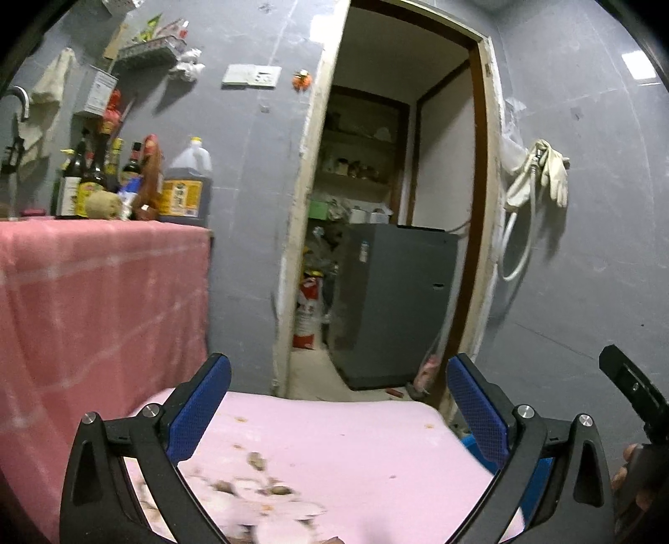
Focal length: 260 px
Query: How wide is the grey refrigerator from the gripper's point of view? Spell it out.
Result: Twenty-six inches
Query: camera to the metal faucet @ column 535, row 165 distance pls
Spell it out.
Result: Twenty-four inches
